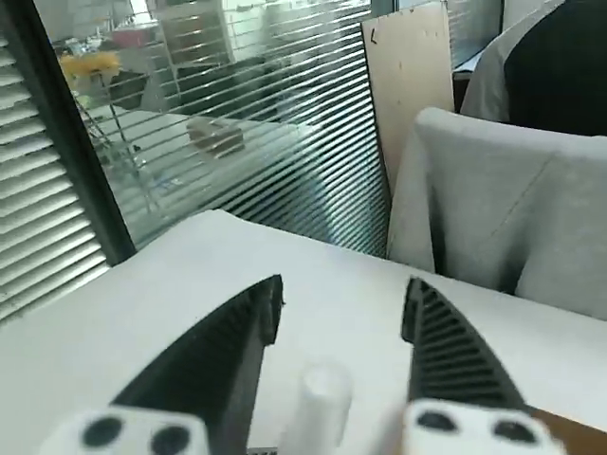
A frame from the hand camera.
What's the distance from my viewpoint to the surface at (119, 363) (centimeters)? 51.8 cm
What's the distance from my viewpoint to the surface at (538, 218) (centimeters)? 44.9 cm
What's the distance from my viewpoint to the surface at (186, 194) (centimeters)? 85.0 cm
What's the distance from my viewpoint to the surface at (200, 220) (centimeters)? 81.2 cm
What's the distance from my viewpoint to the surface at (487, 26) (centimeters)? 222.2 cm
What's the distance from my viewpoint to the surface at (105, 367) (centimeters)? 51.4 cm
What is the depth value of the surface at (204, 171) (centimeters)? 87.8 cm
